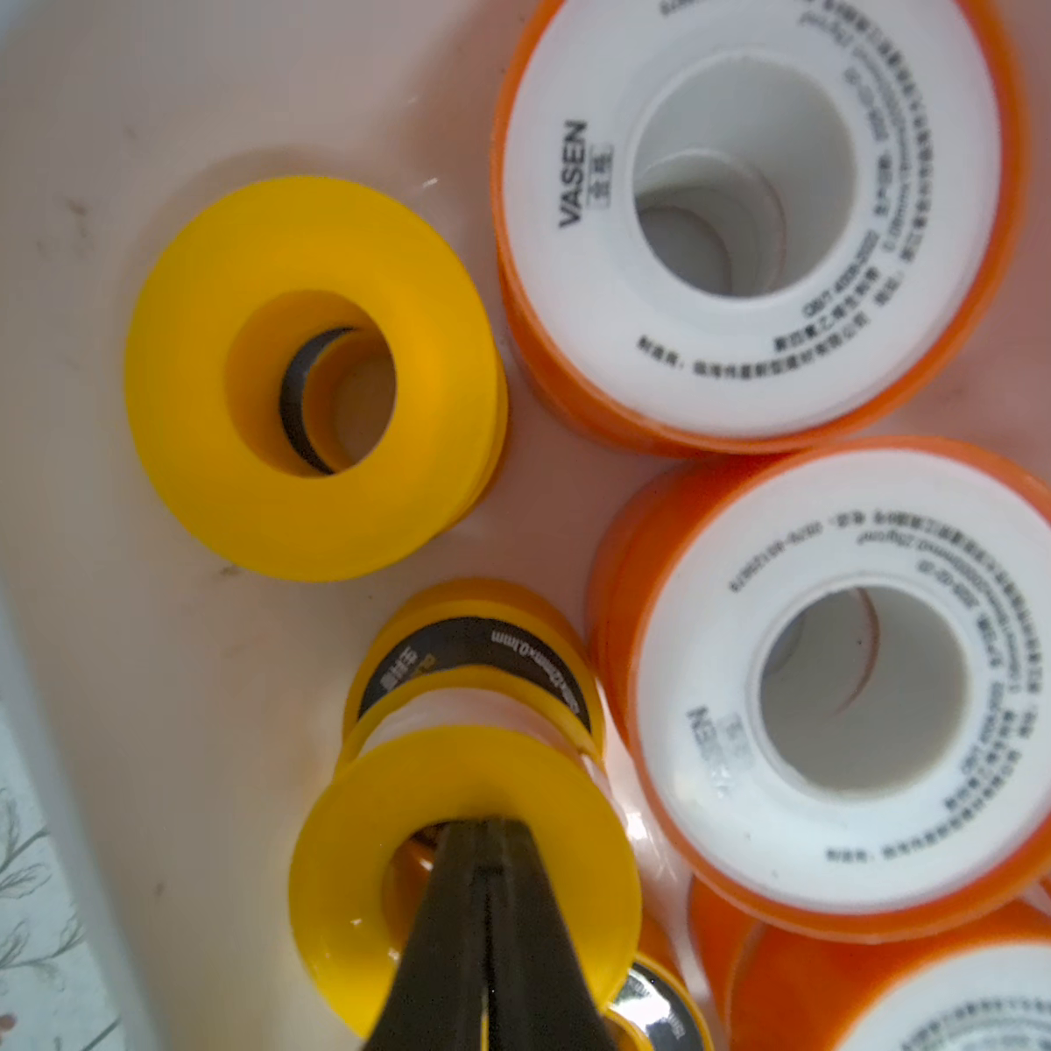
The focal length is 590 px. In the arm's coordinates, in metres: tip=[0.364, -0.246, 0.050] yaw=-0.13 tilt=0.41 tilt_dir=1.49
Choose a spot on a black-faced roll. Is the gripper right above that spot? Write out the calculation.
Black-faced roll: at (473, 645)
Going straight down, the gripper lands at: (501, 853)
Offset right in the image ≈ -0.006 m
Offset up in the image ≈ 0.028 m
Image right, in the arm's axes = (cos(yaw), sin(yaw)) = (cos(-0.13), sin(-0.13)) = (0.992, -0.130)
Image up, in the arm's axes = (-sin(yaw), cos(yaw)) = (0.130, 0.992)
Move = offset right × image right + offset up × image up = -0.006 × (0.992, -0.130) + 0.028 × (0.130, 0.992) = (-0.002, 0.029) m
Target = tip + move = (0.364, -0.246) + (-0.002, 0.029) = (0.362, -0.217) m
Distance to move = √((-0.002)² + 0.029²) = 0.029 m
Lined up (within 0.02 m)? 0.029 ≥ 0.02, so no
